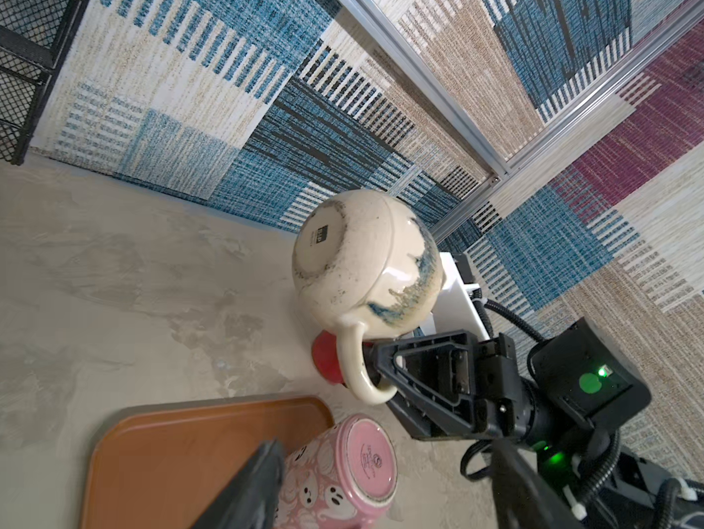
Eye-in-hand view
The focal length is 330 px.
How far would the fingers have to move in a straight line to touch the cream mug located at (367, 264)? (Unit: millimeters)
About 106 millimeters.
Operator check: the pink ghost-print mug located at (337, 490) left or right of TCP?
Left, that's it.
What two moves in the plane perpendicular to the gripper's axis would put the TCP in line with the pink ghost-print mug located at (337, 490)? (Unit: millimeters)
It's 42 millimeters to the left and 247 millimeters down in the gripper's frame.
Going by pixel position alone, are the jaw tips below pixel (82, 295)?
Yes.
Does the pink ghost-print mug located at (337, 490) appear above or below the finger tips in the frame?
The pink ghost-print mug located at (337, 490) appears below the finger tips in the frame.
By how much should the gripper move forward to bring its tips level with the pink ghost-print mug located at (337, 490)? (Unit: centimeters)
The pink ghost-print mug located at (337, 490): 11.5 centimeters.
